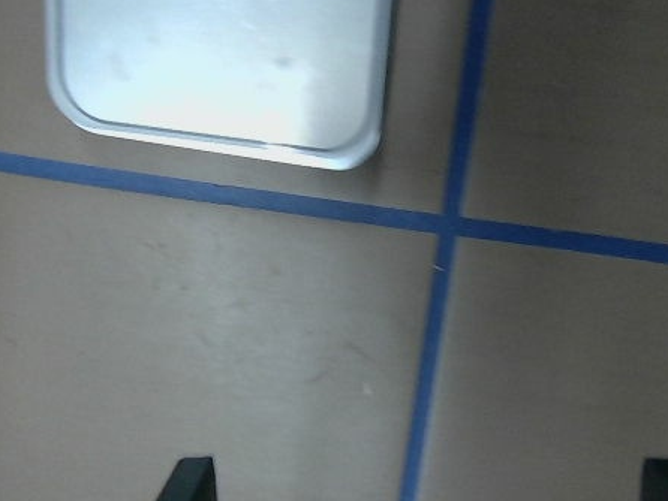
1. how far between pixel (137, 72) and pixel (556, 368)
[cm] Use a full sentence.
The actual distance between pixel (137, 72) and pixel (556, 368) is close to 26.3 cm.
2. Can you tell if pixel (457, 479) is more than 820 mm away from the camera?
no
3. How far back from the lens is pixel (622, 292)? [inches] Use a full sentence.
The camera sees pixel (622, 292) at a depth of 14.2 in.
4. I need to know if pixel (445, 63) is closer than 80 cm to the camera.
yes
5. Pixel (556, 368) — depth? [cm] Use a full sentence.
The z-distance from the camera to pixel (556, 368) is 37.5 cm.
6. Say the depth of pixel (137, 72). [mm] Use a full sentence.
The distance between the lens and pixel (137, 72) is 334 mm.
